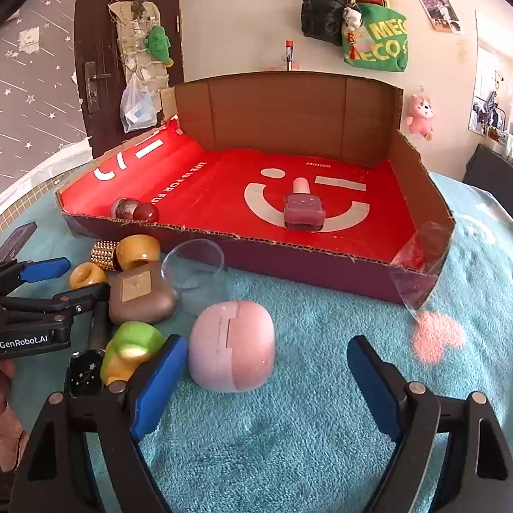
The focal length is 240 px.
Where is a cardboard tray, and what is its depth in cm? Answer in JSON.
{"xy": [339, 120], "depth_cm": 28.1}
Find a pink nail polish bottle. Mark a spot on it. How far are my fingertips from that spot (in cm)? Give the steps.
Where the fingertips would meet: pixel (268, 340), depth: about 12.9 cm
Pink nail polish bottle: pixel (304, 212), depth: about 19.3 cm
Forward = object depth - fingertip depth = 19.3 - 12.9 = 6.4 cm
Right of the fingertips: about 3.0 cm
Down from the fingertips: about -8.7 cm
Distance = sqrt(forward^2 + right^2 + down^2) = sqrt(6.4^2 + 3.0^2 + (-8.7)^2) = 11.2 cm
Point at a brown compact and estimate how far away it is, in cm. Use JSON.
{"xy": [142, 296], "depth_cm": 13.9}
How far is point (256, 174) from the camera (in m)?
0.293
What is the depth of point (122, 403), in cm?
6.1
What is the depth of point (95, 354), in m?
0.108
